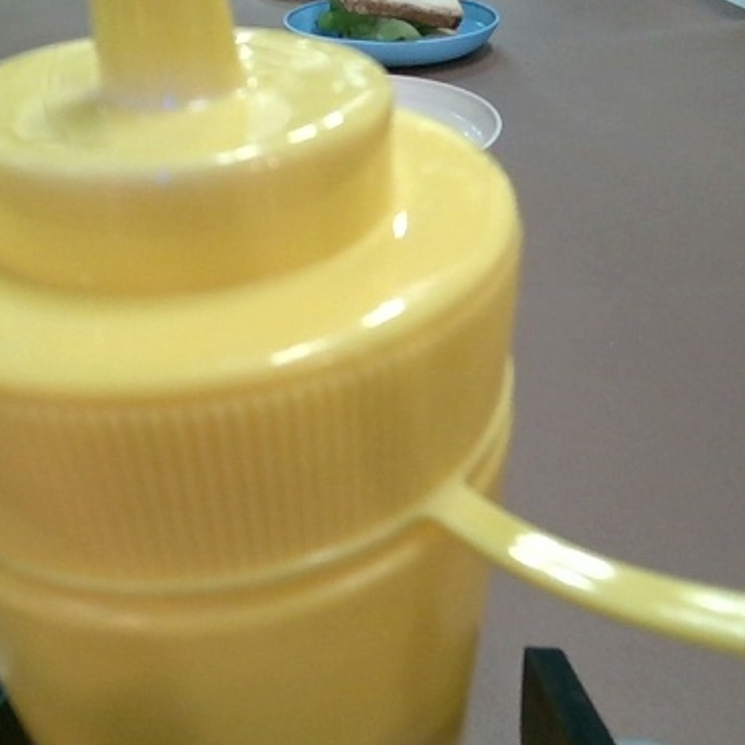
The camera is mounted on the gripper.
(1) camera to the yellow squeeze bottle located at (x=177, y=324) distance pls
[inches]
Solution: Around 3.2 in.
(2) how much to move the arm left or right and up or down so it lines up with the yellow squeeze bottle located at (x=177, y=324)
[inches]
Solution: Left 0.3 in; up 2.9 in.
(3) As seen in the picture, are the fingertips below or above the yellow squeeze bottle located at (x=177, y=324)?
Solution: Below.
